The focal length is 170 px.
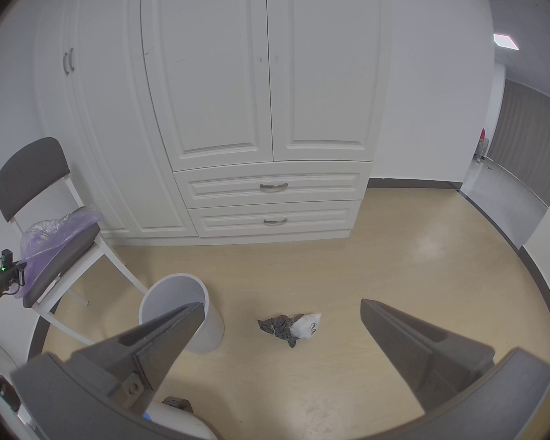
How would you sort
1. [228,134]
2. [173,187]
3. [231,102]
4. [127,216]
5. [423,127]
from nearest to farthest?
1. [231,102]
2. [228,134]
3. [173,187]
4. [127,216]
5. [423,127]

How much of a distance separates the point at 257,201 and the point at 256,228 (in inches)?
6.17

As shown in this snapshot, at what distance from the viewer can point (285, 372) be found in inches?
17.57

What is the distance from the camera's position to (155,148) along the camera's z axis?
0.532 metres

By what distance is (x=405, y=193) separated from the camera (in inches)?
49.19

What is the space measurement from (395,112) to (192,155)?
4.249 feet

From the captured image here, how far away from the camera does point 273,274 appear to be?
0.752m

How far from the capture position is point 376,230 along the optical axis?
0.931m

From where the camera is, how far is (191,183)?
642 mm

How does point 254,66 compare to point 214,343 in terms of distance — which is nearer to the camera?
point 254,66

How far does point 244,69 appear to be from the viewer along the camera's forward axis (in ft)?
1.302

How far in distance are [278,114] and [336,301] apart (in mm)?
727

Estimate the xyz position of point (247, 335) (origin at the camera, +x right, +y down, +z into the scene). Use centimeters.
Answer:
(-10.3, 42.3, 54.8)

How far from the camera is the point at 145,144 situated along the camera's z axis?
51.6 cm

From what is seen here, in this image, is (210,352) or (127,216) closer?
(210,352)

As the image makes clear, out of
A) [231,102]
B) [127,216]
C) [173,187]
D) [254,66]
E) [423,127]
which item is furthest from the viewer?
[423,127]

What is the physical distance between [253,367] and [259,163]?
2.352 feet

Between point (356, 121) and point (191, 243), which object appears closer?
point (356, 121)

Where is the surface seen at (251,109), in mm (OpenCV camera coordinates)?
(-77, -350, 480)

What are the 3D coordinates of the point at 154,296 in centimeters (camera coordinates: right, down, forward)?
(-38.8, 24.6, 45.1)

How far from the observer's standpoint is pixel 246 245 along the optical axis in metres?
0.891

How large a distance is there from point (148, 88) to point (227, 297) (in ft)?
2.744

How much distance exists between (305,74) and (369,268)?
83.2 cm
